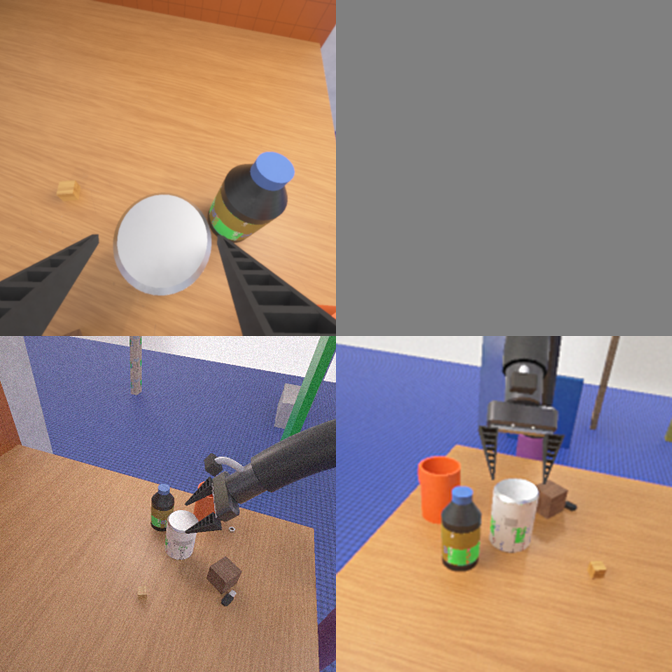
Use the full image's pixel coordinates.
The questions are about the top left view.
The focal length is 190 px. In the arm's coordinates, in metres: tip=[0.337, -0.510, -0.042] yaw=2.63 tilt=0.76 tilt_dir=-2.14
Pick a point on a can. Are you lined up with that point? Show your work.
Can: pixel (162, 244)
Spot straight below the gripper: (158, 242)
Offset right in the image ≈ 0.003 m
Offset up in the image ≈ -0.001 m
Image right, in the arm's axes = (cos(yaw), sin(yaw)) = (cos(2.63), sin(2.63)) = (-0.872, 0.490)
Image up, in the arm's axes = (-sin(yaw), cos(yaw)) = (-0.490, -0.872)
Move = offset right × image right + offset up × image up = 0.003 × (-0.872, 0.490) + (-0.001) × (-0.490, -0.872) = (-0.002, 0.002) m
Goal = tip + move = (0.337, -0.510) + (-0.002, 0.002) = (0.335, -0.508) m
Length of the move = √((-0.002)² + 0.002²) = 0.003 m
Lined up (within 0.02 m)? 0.003 < 0.02, so yes
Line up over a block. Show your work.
Block: pixel (69, 190)
Spot straight below the gripper: (158, 242)
Offset right in the image ≈ -0.128 m
Offset up in the image ≈ 0.082 m
Image right, in the arm's axes = (cos(yaw), sin(yaw)) = (cos(2.63), sin(2.63)) = (-0.872, 0.490)
Image up, in the arm's axes = (-sin(yaw), cos(yaw)) = (-0.490, -0.872)
Move = offset right × image right + offset up × image up = -0.128 × (-0.872, 0.490) + 0.082 × (-0.490, -0.872) = (0.071, -0.134) m
Goal = tip + move = (0.337, -0.510) + (0.071, -0.134) = (0.408, -0.644) m
Length of the move = √(0.071² + (-0.134)²) = 0.152 m
Lined up to begin with (within 0.02 m)? 0.152 ≥ 0.02, so no
